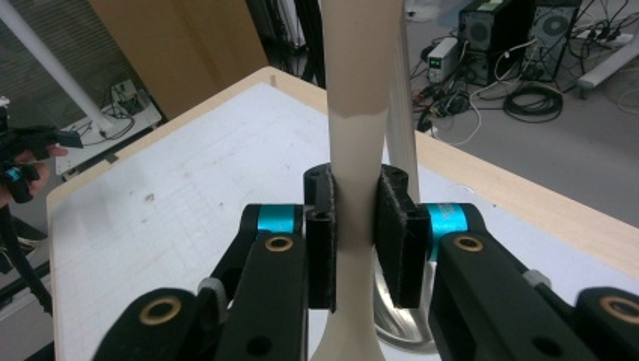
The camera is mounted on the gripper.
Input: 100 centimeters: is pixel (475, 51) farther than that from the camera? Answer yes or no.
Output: yes
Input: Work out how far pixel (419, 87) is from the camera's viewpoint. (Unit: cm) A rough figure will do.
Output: 172 centimeters
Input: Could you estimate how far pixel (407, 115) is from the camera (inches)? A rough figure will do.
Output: 8 inches
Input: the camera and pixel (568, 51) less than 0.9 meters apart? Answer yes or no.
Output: no
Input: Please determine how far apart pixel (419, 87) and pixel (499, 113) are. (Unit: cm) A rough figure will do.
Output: 43 centimeters
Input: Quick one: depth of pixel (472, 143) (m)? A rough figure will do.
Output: 1.36 meters
